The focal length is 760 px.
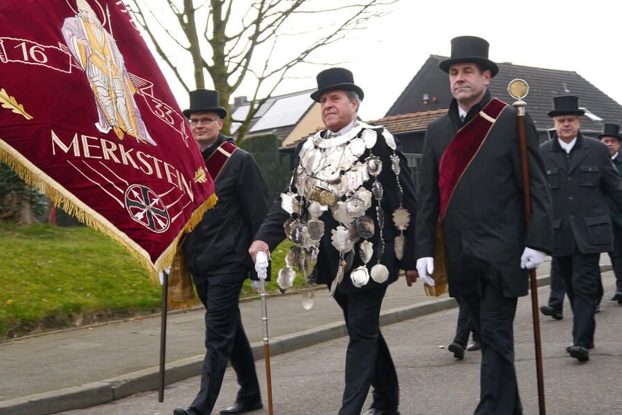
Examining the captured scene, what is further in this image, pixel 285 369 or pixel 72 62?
pixel 285 369

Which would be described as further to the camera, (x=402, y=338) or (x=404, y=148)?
(x=404, y=148)

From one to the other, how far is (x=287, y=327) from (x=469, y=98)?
467 cm

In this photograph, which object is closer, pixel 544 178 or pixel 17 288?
pixel 544 178

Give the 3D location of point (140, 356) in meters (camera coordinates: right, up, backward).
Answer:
(-1.56, -1.36, -6.99)

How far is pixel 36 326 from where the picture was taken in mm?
8214

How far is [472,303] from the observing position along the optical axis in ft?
14.4

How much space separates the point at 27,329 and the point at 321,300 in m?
4.05

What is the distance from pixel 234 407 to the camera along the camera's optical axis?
17.1ft

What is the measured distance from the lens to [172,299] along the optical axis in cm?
532

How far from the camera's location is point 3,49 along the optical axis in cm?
397

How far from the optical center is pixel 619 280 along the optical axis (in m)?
9.45

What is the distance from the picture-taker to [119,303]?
30.1 feet

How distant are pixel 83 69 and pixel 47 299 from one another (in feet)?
16.7

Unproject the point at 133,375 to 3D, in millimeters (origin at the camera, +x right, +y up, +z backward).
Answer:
(-1443, -1367, -6205)

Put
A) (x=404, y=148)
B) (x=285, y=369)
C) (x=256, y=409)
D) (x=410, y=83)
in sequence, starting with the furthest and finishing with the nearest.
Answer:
1. (x=410, y=83)
2. (x=404, y=148)
3. (x=285, y=369)
4. (x=256, y=409)

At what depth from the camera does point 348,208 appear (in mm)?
4469

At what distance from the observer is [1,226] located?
38.6ft

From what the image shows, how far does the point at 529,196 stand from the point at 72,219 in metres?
12.1

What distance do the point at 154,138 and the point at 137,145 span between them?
16 cm

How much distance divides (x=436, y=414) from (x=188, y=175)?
218cm

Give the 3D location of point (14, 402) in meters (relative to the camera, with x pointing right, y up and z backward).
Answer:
(-2.10, -1.38, -5.43)

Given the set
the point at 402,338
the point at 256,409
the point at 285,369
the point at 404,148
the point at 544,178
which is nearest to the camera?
the point at 544,178
